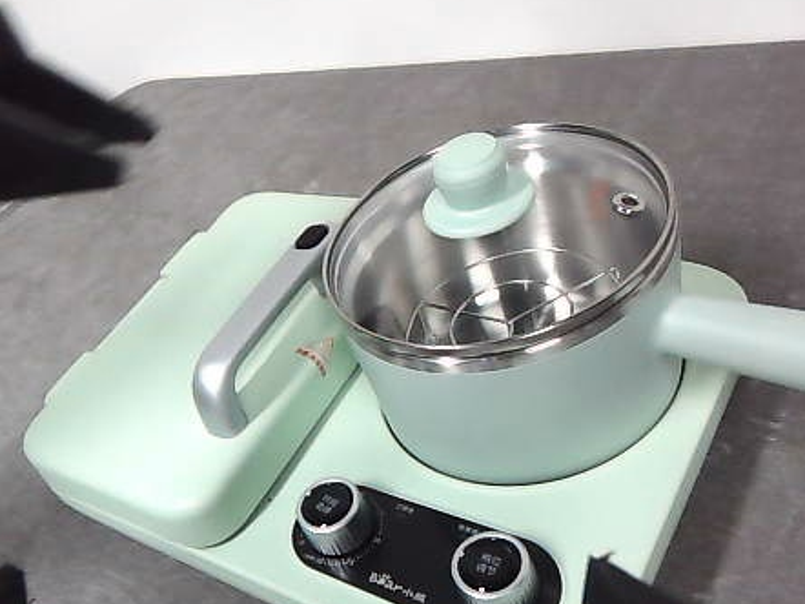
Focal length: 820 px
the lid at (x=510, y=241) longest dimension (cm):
15.2
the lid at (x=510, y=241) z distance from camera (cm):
35.6
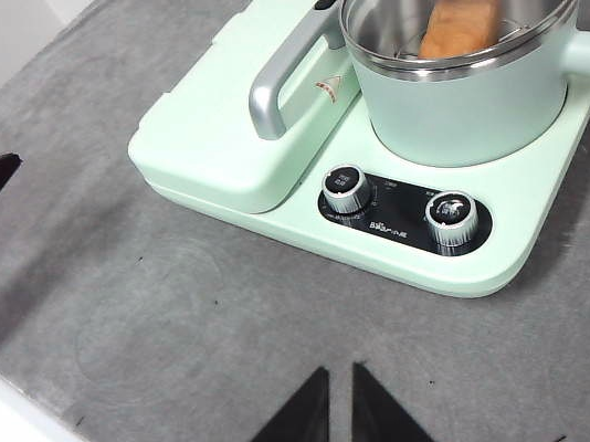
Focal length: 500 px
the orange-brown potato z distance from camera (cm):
33.1
